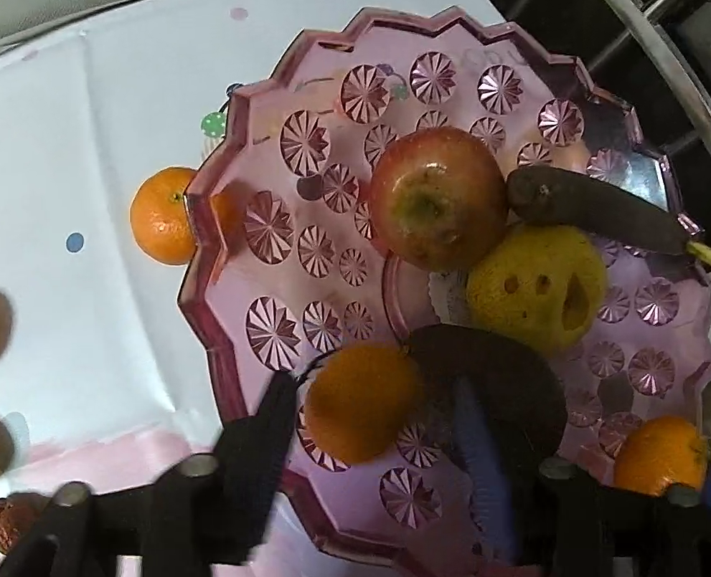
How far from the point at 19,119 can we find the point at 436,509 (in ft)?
1.00

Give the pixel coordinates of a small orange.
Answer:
(360, 403)

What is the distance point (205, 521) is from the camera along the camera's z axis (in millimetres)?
68

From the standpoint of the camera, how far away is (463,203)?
0.587ft

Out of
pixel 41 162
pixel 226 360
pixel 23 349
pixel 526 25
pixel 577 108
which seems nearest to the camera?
pixel 226 360

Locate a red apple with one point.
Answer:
(439, 198)

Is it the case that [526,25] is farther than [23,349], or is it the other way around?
[526,25]

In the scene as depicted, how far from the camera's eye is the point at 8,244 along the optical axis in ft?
0.59

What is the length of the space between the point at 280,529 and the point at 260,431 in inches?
4.97

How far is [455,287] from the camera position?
230 millimetres

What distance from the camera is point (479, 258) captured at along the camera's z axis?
19.4 centimetres

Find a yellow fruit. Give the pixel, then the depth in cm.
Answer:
(536,284), 18.0 cm

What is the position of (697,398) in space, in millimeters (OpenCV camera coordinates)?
(185, 62, 182)

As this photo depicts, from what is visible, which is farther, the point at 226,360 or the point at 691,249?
the point at 691,249

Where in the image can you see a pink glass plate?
[303, 245]

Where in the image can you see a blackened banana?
(597,209)

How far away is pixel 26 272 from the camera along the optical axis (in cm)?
18.1

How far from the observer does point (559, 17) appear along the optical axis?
374 millimetres

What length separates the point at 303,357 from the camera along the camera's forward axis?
172mm

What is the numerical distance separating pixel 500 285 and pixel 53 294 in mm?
214

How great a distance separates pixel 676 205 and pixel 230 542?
0.28 meters

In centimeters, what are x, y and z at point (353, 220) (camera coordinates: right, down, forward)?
(-0.1, -3.4, 21.6)
